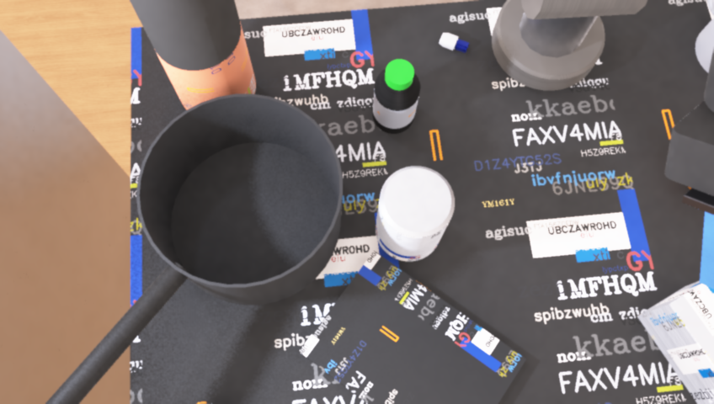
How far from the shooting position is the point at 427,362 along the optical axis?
0.709m

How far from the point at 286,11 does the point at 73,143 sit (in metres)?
0.533

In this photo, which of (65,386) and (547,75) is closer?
(65,386)

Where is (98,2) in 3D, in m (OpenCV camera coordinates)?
(-0.708, -0.547, 1.845)

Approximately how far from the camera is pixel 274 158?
2.575 feet

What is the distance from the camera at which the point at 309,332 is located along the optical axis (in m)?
0.727

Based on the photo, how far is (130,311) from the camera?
0.609 meters

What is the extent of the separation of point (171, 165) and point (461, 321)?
1.160 ft

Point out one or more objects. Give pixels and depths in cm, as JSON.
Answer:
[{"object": "bottle", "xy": [396, 97], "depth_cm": 72.5}, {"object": "book", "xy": [408, 344], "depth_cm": 71.4}]

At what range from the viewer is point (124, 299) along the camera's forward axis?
4.032 ft

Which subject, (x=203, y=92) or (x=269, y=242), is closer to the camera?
(x=203, y=92)

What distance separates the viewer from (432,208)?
657 mm

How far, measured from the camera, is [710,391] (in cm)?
67.4

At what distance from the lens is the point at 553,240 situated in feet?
2.505

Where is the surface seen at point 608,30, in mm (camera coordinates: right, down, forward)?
(317, -216, 850)

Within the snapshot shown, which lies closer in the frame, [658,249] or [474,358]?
[474,358]

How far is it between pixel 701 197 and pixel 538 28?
16.32 inches

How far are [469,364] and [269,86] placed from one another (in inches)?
15.73
